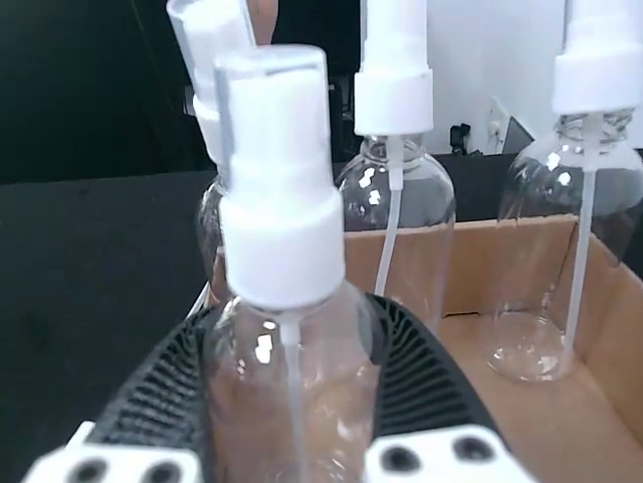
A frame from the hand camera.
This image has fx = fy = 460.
Of the spot at pixel [62, 305] and the spot at pixel [463, 109], which sits deeper in the scene? Reply in plain English.
As for the spot at pixel [62, 305] and the spot at pixel [463, 109], the farther away is the spot at pixel [463, 109].
For my depth test, please say which of the spot at pixel [392, 164] and the spot at pixel [444, 52] is the farther object. Reply in plain English.
Between the spot at pixel [444, 52] and the spot at pixel [392, 164], the one that lies farther from the camera is the spot at pixel [444, 52].
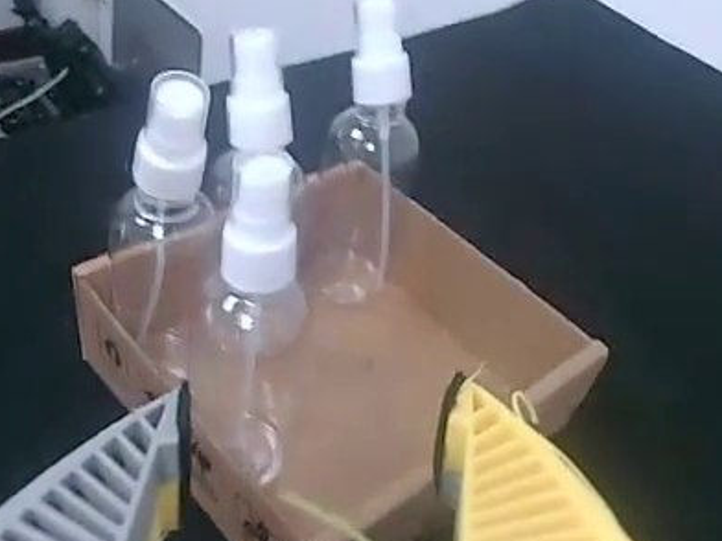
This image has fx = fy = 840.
Of the cardboard box located at [258, 538] and the spot at pixel [19, 258], which sits deeper in the scene? Reply in plain English.
As for the cardboard box located at [258, 538] and the spot at pixel [19, 258], the farther away is the spot at pixel [19, 258].
For my depth test, please say which of the spot at pixel [321, 527] and the spot at pixel [23, 54] is the farther object. Reply in plain English.
Between the spot at pixel [23, 54] and the spot at pixel [321, 527], the one that lies farther from the camera is the spot at pixel [23, 54].
